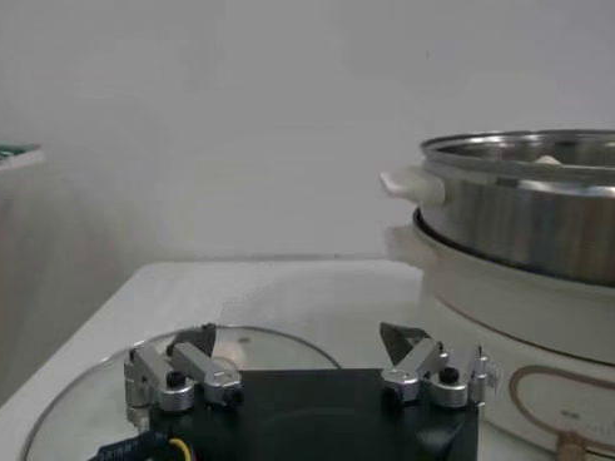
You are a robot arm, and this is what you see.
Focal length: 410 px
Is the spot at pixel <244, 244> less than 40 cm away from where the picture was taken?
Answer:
no
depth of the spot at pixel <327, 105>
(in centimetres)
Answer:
approx. 64.4 cm
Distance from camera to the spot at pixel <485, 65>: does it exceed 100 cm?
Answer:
no
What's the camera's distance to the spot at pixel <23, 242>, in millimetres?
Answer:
approx. 712 mm
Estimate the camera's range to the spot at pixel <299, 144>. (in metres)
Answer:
approx. 0.663 m
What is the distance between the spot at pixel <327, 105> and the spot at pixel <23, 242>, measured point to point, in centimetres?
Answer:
approx. 59.4 cm
